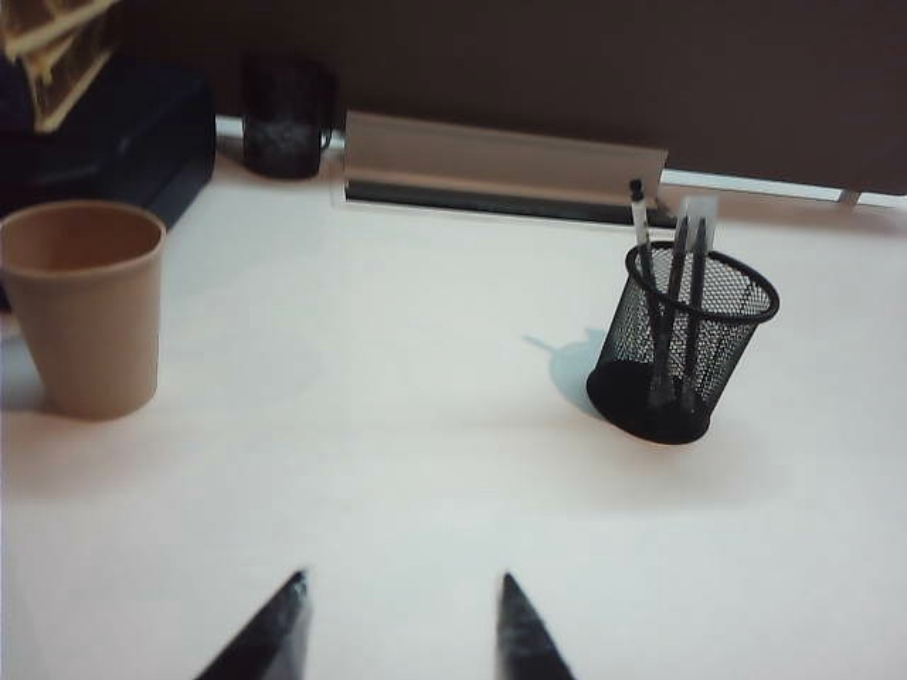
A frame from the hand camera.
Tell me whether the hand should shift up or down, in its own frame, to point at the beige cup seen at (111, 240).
down
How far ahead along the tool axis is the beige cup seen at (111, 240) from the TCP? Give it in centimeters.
25.8
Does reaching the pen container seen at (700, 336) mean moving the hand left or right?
right
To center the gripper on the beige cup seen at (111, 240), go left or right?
left
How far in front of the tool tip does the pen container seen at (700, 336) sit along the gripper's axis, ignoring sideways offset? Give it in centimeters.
25.2
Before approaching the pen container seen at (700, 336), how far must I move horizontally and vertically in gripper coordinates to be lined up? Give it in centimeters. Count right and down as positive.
(13.8, 9.2)
